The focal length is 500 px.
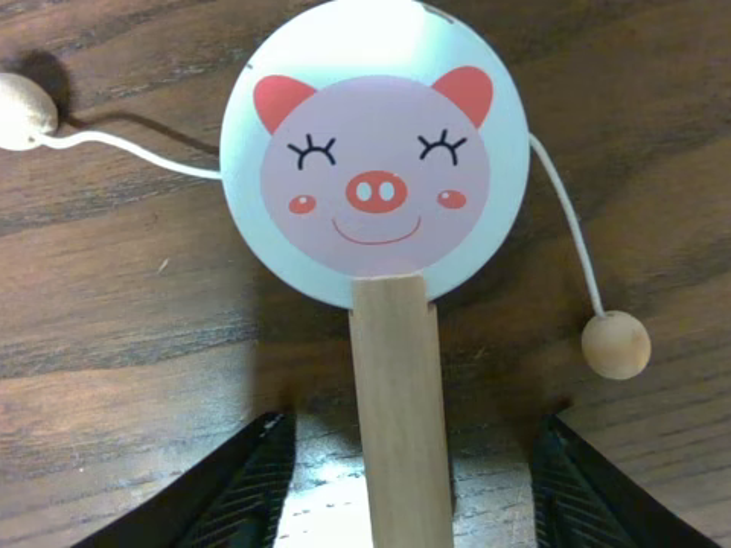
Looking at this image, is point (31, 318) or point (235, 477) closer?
point (235, 477)

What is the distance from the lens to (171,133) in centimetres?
9.1

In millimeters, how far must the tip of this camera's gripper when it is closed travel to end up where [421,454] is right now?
13

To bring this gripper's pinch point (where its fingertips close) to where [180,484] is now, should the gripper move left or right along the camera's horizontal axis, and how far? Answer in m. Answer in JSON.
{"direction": "left", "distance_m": 0.032}

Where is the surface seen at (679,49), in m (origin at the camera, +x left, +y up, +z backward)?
(-0.054, 0.039, -0.080)

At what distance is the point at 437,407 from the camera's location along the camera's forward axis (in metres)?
0.083

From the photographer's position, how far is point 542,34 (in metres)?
0.082

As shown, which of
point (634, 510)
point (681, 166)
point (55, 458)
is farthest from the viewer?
point (55, 458)

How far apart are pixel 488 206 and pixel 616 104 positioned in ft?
0.102

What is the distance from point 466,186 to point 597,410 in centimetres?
5.2

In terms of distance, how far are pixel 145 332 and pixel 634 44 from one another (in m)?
0.103

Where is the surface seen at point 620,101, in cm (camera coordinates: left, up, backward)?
(-4.5, 3.0, -8.3)

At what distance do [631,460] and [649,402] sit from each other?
0.013m

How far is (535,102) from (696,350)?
0.184 ft

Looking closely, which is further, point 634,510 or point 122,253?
point 122,253

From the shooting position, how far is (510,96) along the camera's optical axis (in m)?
0.075

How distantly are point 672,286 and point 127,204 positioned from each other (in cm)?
10.2

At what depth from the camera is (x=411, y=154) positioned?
0.252 feet

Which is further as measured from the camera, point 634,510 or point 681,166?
point 681,166

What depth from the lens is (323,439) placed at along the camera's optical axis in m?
0.099

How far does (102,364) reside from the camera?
10.1 centimetres

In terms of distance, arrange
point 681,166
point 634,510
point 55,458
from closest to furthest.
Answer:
1. point 634,510
2. point 681,166
3. point 55,458

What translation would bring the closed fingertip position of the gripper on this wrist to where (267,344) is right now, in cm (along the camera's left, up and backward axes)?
(2.6, 2.1, -0.2)

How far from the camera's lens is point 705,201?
8.4cm

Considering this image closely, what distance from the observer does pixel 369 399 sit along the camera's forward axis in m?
0.083

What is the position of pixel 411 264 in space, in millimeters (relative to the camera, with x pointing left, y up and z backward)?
(-8, 2, -80)
